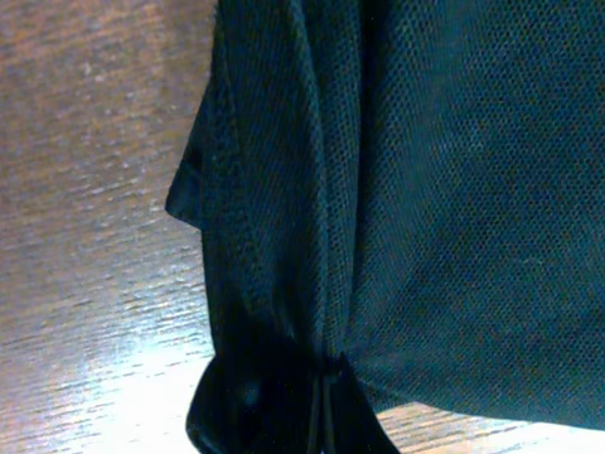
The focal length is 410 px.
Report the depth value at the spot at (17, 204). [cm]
about 9.3 cm

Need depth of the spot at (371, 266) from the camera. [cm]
about 9.0 cm

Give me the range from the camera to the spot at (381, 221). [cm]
about 8.7 cm

